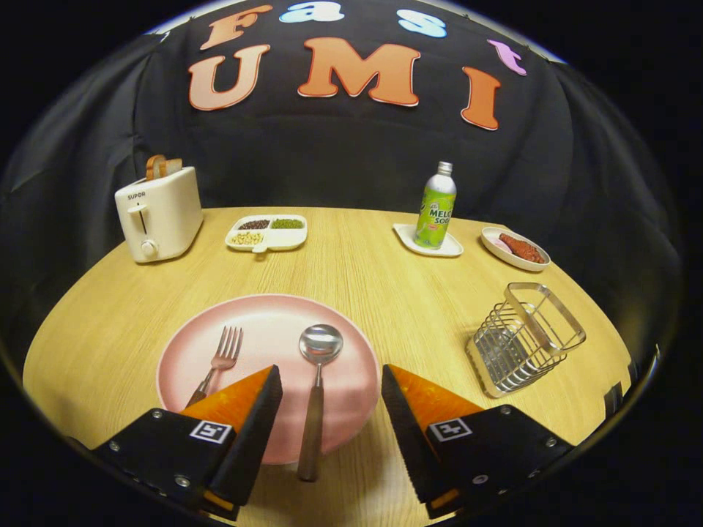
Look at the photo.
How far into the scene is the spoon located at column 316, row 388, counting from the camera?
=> approximately 0.179 m
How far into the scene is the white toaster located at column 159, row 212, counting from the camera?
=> approximately 0.287 m
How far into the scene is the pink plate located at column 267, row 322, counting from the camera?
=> approximately 0.245 m
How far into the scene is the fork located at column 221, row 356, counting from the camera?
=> approximately 0.190 m
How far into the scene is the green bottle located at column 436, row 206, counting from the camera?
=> approximately 0.410 m
